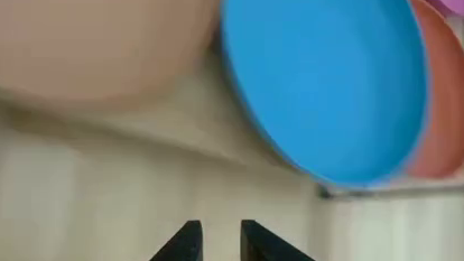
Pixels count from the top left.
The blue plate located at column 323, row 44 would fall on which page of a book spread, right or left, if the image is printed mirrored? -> left
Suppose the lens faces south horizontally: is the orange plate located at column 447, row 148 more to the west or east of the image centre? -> west
